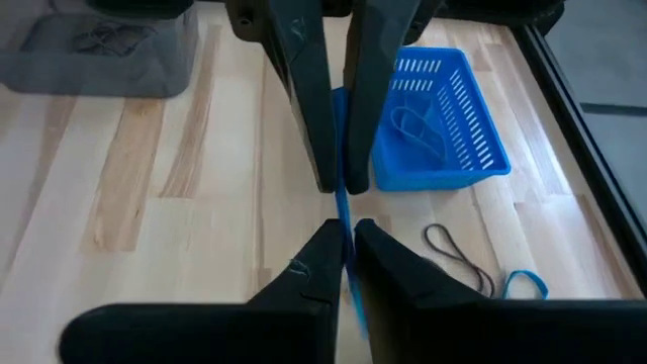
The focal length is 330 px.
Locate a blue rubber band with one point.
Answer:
[341,214]

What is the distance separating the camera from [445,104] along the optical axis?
36.5 centimetres

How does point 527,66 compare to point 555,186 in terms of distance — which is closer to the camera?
point 555,186

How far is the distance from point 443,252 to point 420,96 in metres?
0.183

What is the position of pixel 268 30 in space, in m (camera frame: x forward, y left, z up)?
(0.122, 0.020, 0.055)

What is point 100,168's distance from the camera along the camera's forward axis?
296 mm

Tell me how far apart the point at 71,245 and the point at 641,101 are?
95.84 inches

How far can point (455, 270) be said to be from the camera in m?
0.289

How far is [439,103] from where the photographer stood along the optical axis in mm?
374

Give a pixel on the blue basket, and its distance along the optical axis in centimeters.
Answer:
(440,121), 36.5 centimeters

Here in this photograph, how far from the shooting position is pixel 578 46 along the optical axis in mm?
1904

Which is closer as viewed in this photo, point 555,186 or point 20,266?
point 20,266

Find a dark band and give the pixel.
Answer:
[455,254]

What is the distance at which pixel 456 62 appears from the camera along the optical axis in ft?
1.139

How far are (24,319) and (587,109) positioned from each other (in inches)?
85.28

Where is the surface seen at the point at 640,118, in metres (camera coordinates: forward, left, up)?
(1.659, -1.621, 0.310)

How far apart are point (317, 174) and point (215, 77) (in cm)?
31.4

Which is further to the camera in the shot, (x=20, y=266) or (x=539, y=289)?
(x=539, y=289)

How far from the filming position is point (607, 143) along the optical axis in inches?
61.34

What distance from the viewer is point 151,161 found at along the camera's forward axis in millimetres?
306
